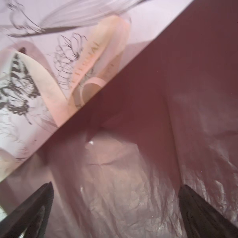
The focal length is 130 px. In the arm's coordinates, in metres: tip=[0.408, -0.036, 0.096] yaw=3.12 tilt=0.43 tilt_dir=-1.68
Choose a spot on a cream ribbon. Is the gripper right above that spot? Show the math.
Cream ribbon: pixel (89, 60)
Spot straight below the gripper: (110, 154)
Offset right in the image ~ -0.027 m
Offset up in the image ~ 0.114 m
Image right, in the arm's axes = (cos(yaw), sin(yaw)) = (cos(3.12), sin(3.12)) = (-1.000, 0.022)
Image up, in the arm's axes = (-sin(yaw), cos(yaw)) = (-0.022, -1.000)
Move = offset right * image right + offset up * image up = -0.027 * (-1.000, 0.022) + 0.114 * (-0.022, -1.000) = (0.024, -0.115) m
New position = tip + move = (0.408, -0.036) + (0.024, -0.115) = (0.432, -0.151) m
Distance to move = sqrt(0.024**2 + (-0.115)**2) = 0.117 m
Lined up (within 0.02 m)? 0.117 >= 0.02, so no
